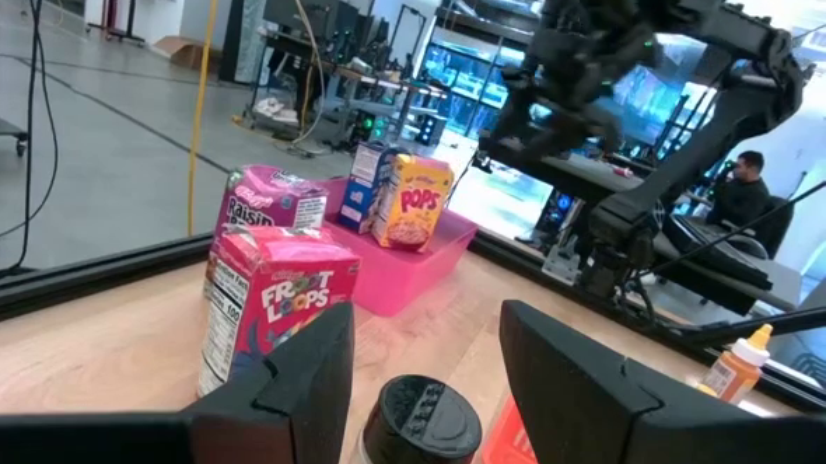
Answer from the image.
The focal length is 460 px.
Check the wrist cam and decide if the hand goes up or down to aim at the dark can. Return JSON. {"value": "down"}
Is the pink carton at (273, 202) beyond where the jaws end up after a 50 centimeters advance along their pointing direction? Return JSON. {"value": false}
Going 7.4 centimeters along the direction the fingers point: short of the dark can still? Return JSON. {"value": false}
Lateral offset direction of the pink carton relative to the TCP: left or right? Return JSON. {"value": "left"}
